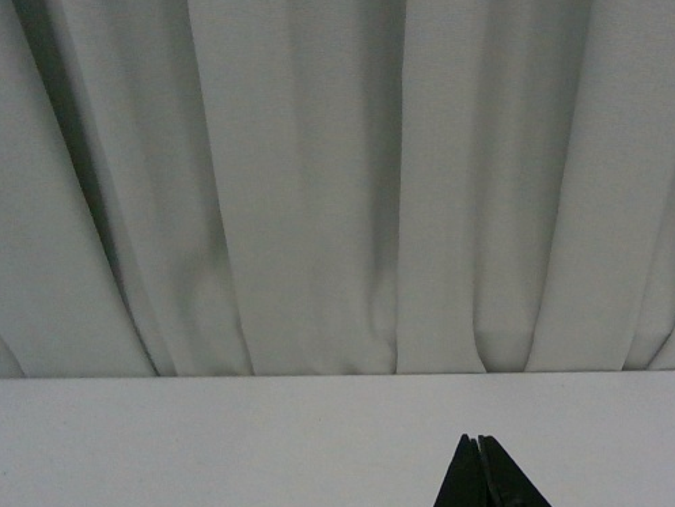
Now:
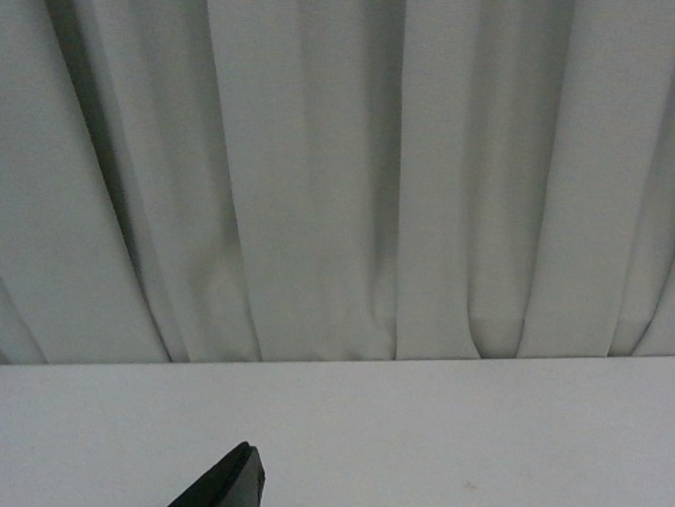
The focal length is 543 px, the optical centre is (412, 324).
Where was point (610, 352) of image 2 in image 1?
[625, 366]
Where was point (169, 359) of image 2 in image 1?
[155, 373]
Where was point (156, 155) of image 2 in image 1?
[134, 157]
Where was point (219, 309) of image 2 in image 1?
[207, 320]
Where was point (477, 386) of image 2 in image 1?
[483, 404]
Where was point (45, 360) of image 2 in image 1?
[23, 374]
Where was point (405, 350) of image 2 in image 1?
[406, 363]
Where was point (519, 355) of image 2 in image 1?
[528, 369]
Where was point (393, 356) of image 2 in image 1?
[393, 370]
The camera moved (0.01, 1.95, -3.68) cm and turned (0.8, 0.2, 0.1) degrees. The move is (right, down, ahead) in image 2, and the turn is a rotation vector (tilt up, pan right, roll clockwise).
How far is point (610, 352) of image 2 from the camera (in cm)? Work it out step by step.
Same point in image 1: (625, 366)
Lens distortion: small
Without the rotation = (625, 366) rotated by (-0.8, -0.2, -0.1) degrees = (623, 373)
Shift in y = 373 - 352 = 21 px
Pixels from centre = 373 - 324 = 49 px
Depth = (focal length * move down - pixels from centre * move ahead) / shift = (543 * 1.95 - 49 * (-3.68)) / 21 = (1058.85 - (-180.32)) / 21 = 1239.17 / 21 = 59.0 cm
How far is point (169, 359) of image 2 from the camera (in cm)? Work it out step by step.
Same point in image 1: (155, 373)
Lens distortion: small
Without the rotation = (155, 373) rotated by (-0.8, -0.2, -0.1) degrees = (152, 381)
Shift in y = 381 - 359 = 22 px
Pixels from centre = 381 - 324 = 57 px
Depth = (focal length * move down - pixels from centre * move ahead) / shift = (543 * 1.95 - 57 * (-3.68)) / 22 = (1058.85 - (-209.76)) / 22 = 1268.61 / 22 = 57.7 cm
